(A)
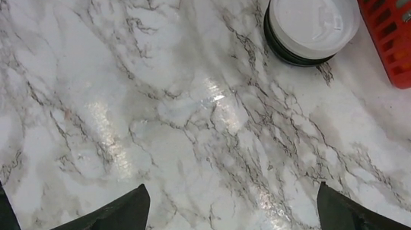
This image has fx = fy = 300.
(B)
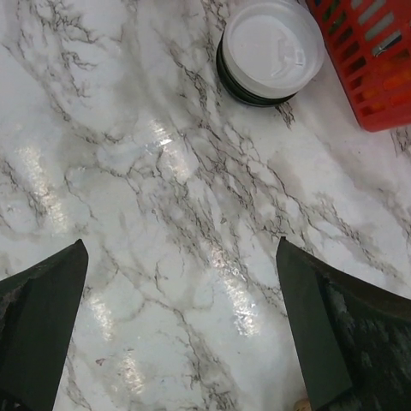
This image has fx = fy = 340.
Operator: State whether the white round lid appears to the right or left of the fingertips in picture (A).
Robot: right
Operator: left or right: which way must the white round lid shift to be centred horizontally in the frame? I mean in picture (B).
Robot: left
